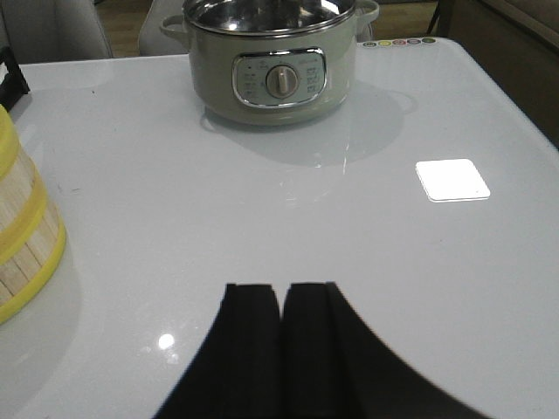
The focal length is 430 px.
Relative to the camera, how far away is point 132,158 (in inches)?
22.99

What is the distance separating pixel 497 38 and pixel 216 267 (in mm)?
1295

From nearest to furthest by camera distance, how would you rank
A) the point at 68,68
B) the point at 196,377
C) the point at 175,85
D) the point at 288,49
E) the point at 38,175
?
the point at 196,377 < the point at 38,175 < the point at 288,49 < the point at 175,85 < the point at 68,68

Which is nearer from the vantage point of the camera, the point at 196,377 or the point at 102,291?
the point at 196,377

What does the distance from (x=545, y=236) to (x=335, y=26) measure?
34.0 centimetres

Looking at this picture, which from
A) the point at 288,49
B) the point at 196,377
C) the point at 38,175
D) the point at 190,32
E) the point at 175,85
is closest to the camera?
the point at 196,377

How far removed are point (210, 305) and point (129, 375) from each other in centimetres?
8.7

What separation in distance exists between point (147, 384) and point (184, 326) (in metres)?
0.055

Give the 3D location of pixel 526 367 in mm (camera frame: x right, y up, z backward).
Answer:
(198, -133, -345)

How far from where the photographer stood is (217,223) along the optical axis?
0.479 m

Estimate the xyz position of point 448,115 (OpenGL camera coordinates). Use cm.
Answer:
(25.0, 12.2, -63.0)

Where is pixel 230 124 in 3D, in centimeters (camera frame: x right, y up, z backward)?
(-6.9, 11.2, -64.0)

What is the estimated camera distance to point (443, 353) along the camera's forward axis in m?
0.356

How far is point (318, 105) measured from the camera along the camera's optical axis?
0.585 m

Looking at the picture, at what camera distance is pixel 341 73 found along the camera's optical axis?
22.99 inches

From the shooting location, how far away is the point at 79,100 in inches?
28.14

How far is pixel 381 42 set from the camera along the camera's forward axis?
835 millimetres

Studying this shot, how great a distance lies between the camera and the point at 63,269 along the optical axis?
1.452ft

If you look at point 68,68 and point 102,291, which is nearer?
point 102,291

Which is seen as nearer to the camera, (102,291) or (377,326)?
(377,326)

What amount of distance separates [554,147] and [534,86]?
760 mm

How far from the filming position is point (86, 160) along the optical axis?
0.587 meters

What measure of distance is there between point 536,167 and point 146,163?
19.46 inches
